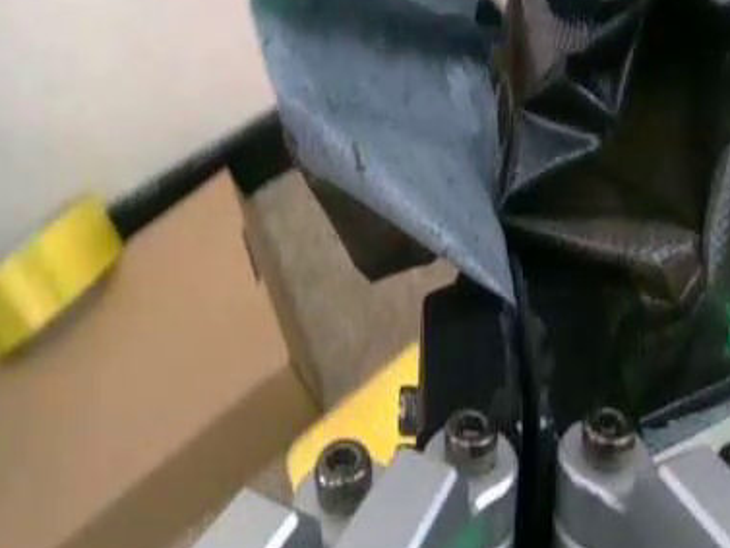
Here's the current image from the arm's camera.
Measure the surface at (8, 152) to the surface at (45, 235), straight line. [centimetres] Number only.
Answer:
9.3
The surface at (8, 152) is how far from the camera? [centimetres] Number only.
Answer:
54.8
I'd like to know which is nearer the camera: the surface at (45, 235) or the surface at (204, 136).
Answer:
surface at (45, 235)
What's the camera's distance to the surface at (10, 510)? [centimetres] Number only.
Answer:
43.9
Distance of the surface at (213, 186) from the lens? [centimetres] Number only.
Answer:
54.1
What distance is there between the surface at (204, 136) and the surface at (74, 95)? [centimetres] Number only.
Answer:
10.1
